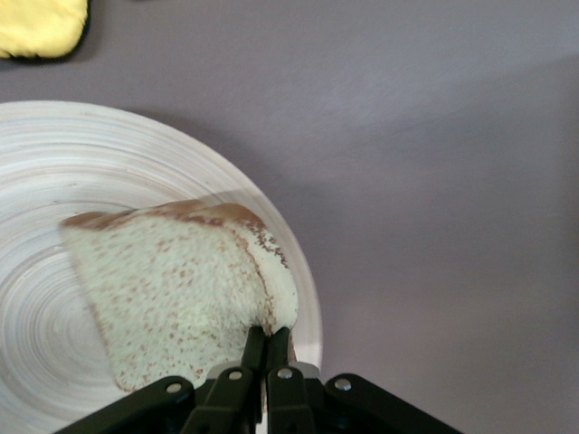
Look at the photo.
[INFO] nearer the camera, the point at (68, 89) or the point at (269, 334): the point at (269, 334)
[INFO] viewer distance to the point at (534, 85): 27.7 cm
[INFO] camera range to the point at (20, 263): 22.2 cm
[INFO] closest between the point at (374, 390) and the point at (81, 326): the point at (374, 390)
